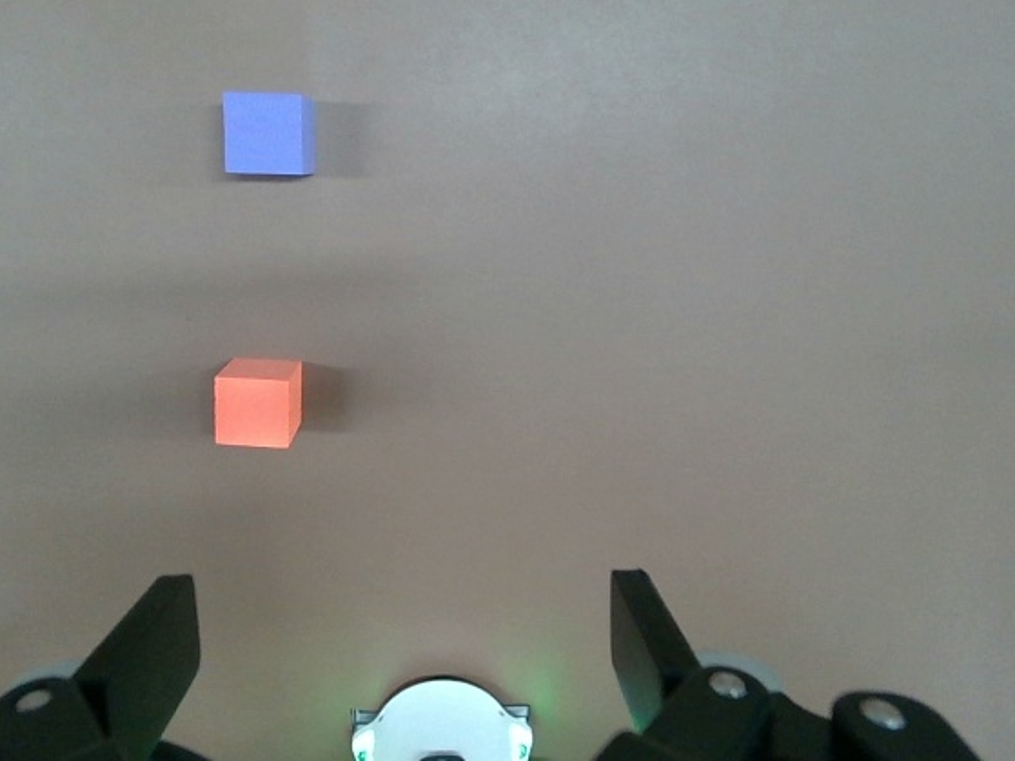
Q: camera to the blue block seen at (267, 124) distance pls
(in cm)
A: 53 centimetres
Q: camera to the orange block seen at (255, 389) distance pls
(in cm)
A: 58 centimetres
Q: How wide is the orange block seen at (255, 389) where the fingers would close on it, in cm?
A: 7 centimetres
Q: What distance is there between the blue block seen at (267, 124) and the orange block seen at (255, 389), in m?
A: 0.21 metres
